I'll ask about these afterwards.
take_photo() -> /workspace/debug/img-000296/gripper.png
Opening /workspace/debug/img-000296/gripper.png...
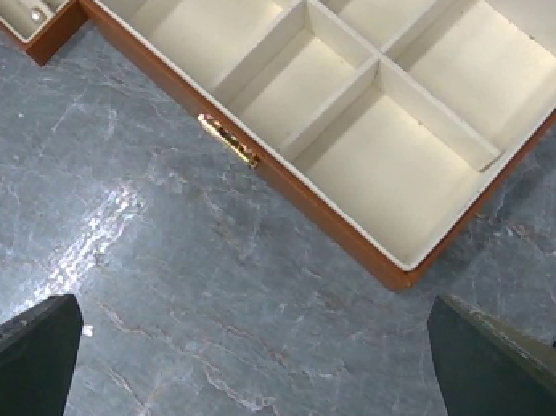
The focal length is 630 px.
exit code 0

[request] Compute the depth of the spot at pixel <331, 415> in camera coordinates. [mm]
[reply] 343
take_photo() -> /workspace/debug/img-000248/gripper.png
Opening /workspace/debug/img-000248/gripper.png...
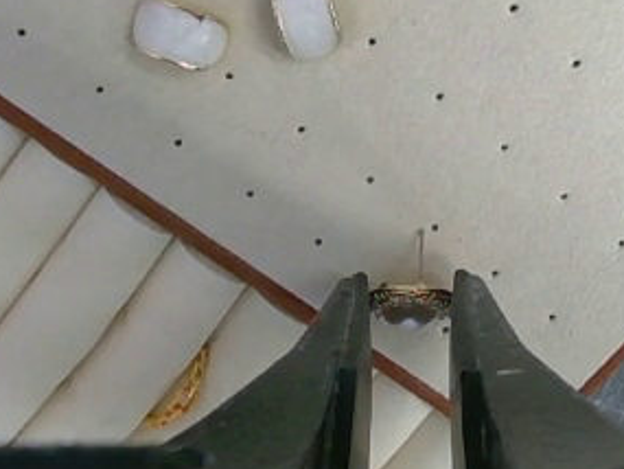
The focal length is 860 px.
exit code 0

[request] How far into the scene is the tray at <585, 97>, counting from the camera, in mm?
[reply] 141
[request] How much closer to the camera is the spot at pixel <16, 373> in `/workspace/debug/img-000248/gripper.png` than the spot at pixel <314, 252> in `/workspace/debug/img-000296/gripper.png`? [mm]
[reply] 196
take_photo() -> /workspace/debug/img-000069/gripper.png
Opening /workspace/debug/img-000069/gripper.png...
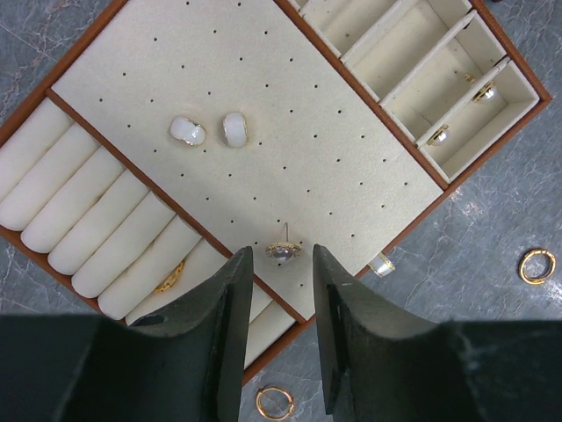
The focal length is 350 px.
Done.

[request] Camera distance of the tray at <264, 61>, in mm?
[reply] 140
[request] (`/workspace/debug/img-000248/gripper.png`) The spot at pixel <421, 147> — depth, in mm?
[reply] 145
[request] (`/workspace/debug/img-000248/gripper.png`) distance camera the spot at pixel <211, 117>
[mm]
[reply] 143
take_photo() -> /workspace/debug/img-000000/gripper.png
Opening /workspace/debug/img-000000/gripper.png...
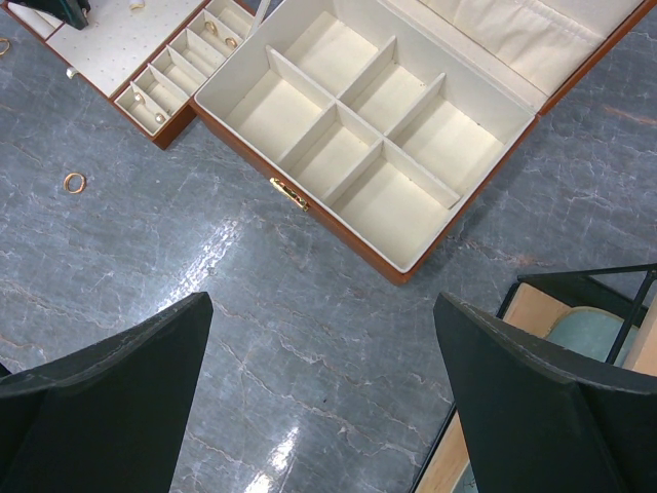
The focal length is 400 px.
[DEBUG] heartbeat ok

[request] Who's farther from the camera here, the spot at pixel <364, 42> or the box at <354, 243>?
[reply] spot at pixel <364, 42>
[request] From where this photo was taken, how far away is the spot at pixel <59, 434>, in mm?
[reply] 67
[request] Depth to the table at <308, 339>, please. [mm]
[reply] 357
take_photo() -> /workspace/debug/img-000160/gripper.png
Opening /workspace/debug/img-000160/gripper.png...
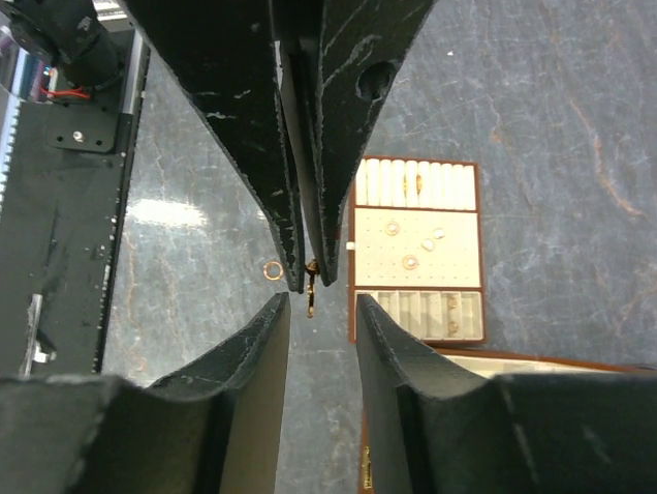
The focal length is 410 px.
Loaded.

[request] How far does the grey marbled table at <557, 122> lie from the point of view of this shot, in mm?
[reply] 540
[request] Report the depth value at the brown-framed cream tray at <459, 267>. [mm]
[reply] 464
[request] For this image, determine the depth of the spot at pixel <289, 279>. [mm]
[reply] 134
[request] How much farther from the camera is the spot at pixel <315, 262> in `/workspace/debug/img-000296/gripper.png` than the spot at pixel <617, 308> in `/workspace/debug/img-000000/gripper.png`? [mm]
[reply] 70
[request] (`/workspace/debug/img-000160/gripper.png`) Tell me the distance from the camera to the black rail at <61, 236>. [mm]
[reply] 426
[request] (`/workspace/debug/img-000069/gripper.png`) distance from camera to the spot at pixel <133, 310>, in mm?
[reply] 158
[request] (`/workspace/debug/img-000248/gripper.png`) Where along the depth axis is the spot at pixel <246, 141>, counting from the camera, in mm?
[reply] 145
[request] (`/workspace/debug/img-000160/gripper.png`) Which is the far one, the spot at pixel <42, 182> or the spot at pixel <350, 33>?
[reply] spot at pixel <42, 182>
